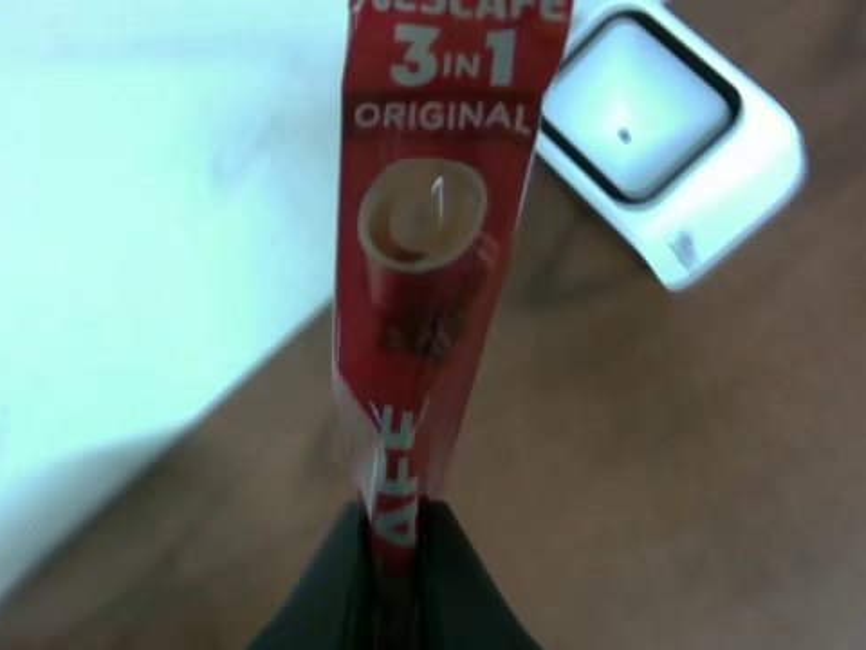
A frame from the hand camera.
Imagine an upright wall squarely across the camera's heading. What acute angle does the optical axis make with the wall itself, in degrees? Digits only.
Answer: 31
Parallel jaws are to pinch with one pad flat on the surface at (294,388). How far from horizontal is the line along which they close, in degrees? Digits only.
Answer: 90
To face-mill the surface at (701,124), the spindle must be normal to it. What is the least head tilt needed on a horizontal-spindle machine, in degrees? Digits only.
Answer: 75
